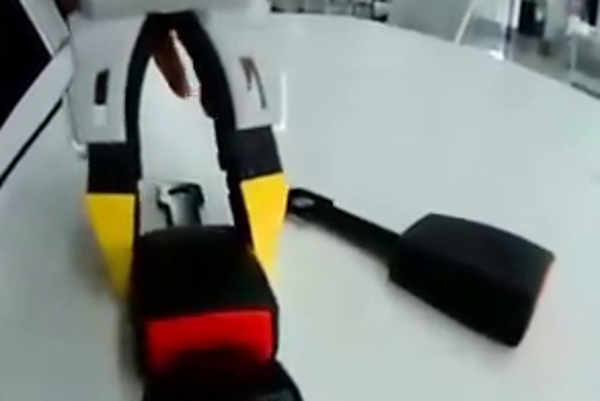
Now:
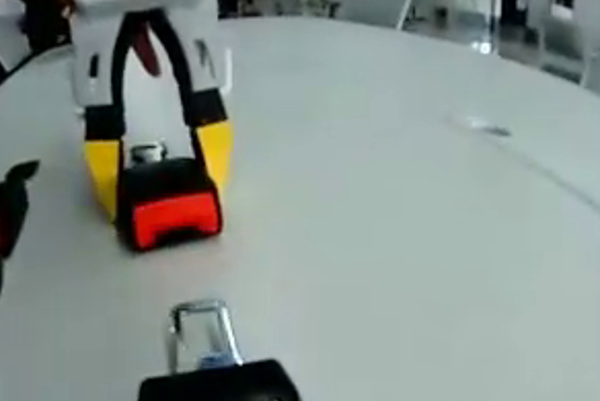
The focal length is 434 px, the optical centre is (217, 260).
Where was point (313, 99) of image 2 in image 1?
[463, 131]
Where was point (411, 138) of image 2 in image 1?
[582, 197]
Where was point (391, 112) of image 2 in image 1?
[542, 157]
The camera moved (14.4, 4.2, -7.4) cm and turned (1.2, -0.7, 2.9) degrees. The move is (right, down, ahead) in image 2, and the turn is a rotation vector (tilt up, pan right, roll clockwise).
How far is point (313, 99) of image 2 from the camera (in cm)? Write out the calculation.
Same point in image 1: (463, 131)
Lens distortion: too large to triangulate
Depth ≈ 45.5 cm
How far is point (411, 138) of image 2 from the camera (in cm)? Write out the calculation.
Same point in image 1: (582, 197)
Lens distortion: too large to triangulate
Depth ≈ 34.3 cm
